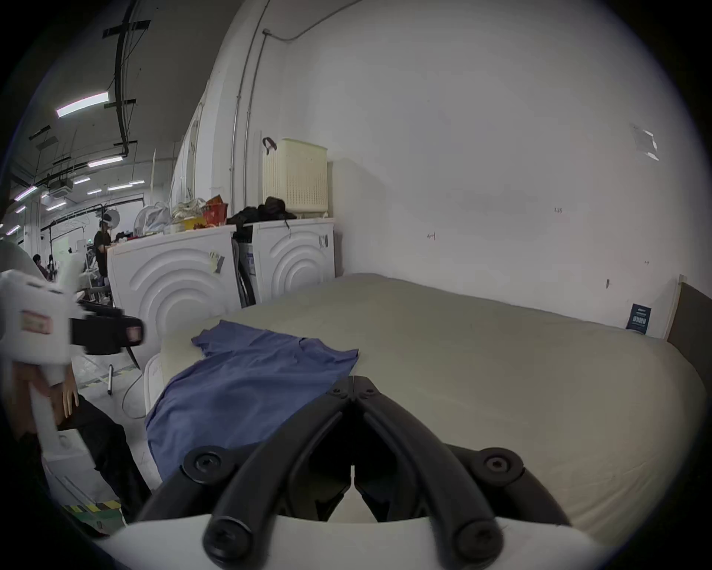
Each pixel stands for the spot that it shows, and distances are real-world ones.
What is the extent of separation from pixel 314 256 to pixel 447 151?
0.925 metres

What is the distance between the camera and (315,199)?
1.236 meters

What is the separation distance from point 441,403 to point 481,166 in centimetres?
100.8

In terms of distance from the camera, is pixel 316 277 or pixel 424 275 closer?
pixel 424 275

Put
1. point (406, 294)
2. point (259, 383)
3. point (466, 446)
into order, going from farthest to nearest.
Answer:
1. point (406, 294)
2. point (259, 383)
3. point (466, 446)

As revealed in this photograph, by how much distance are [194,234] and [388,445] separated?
2.972 ft

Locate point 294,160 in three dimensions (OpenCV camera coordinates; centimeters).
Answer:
(-35.6, -72.0, 105.0)

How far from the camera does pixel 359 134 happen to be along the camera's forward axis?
1.131m

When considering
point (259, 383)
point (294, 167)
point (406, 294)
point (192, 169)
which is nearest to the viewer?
point (259, 383)

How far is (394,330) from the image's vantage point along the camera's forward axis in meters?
0.623

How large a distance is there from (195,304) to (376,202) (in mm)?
1084

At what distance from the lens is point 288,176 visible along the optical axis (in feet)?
3.426

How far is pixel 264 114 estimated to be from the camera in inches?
56.35

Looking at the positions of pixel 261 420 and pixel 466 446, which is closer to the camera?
pixel 466 446

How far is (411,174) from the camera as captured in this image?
1019 mm

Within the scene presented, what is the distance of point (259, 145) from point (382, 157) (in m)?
1.226

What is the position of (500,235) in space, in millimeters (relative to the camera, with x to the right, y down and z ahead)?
(677, -236, 820)

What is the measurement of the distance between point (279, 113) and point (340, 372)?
90.73 inches

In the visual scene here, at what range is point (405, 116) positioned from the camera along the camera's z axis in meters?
0.922

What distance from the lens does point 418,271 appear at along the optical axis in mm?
1138

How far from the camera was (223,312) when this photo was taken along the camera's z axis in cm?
79.8

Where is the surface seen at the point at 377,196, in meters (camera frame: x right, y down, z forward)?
(0.128, -0.531, 1.179)

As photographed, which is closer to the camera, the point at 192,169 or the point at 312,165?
the point at 312,165
